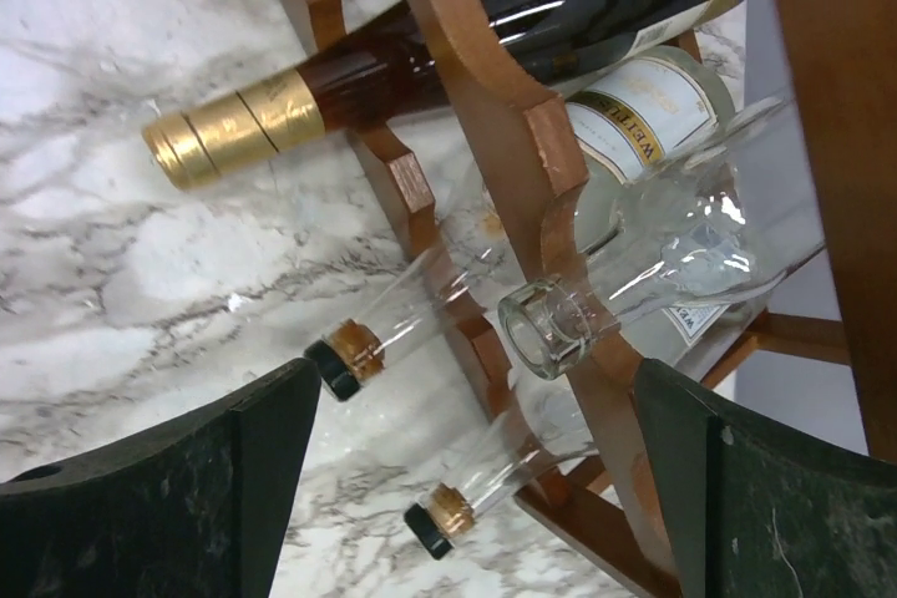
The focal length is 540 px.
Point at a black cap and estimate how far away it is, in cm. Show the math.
Position in the image: (422, 526)
Endpoints: (409, 508), (445, 555)
Apparent size = √((445 - 409)² + (555 - 508)²) = 59 px
True size ≈ 2.7 cm
Distance from the camera = focal length · true size / apparent size = 540 · 2.7 / 59 = 24.7 cm
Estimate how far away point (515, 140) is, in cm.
15.8
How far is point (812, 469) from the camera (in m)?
0.07
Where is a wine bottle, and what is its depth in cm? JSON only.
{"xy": [368, 80], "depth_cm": 22.5}
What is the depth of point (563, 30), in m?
0.25
